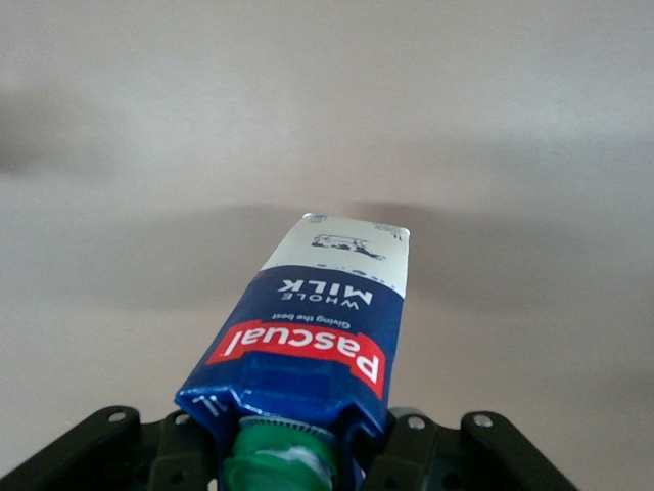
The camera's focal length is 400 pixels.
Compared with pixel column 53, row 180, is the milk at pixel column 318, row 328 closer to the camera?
yes

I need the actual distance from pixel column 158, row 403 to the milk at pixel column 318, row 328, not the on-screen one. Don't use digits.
forty-one centimetres

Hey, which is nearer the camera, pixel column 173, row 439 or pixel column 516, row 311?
pixel column 173, row 439

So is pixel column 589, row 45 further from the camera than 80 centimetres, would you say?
no

